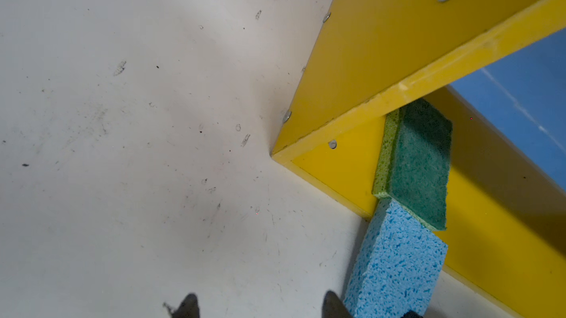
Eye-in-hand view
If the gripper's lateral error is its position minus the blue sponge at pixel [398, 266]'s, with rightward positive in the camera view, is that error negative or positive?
Negative
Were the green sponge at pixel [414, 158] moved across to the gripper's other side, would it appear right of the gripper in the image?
No
